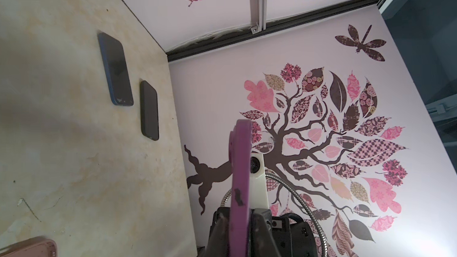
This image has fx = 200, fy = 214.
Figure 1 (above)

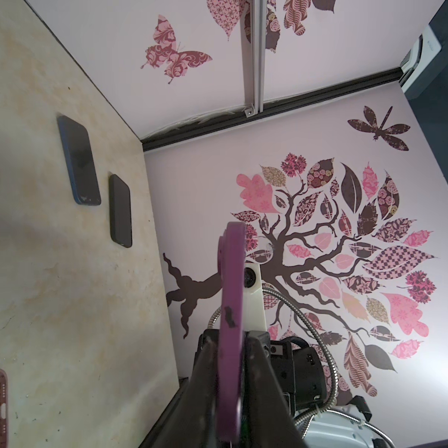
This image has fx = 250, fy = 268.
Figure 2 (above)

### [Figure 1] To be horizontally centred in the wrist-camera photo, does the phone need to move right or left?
right

